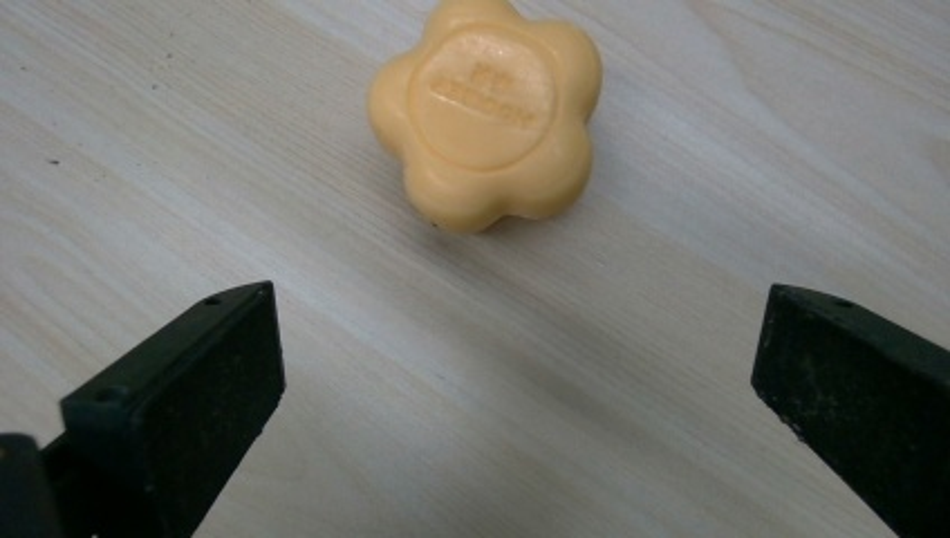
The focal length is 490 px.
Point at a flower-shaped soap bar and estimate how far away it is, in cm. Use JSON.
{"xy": [482, 99], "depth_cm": 12.4}
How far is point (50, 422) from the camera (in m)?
0.17
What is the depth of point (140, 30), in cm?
17.4
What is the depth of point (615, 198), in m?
0.16
